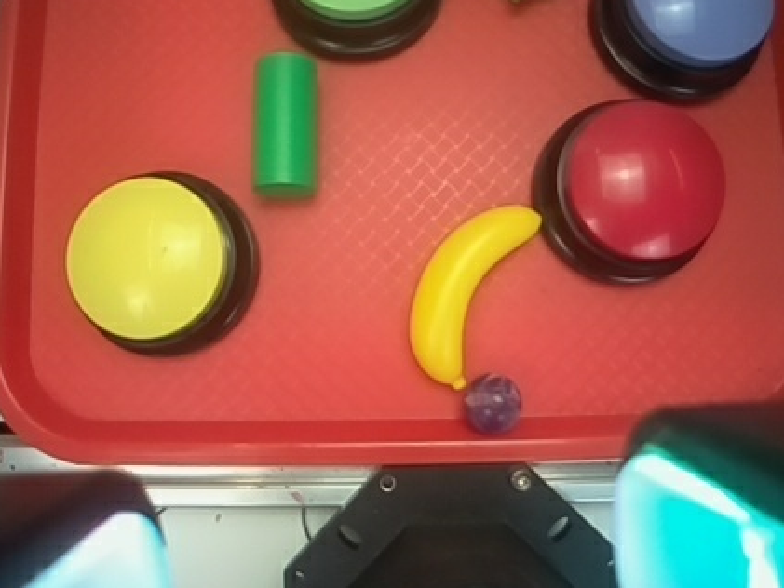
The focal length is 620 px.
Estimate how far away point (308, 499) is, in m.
0.293
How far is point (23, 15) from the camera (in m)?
0.291
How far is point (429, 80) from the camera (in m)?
0.309
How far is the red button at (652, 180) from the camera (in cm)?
28.3
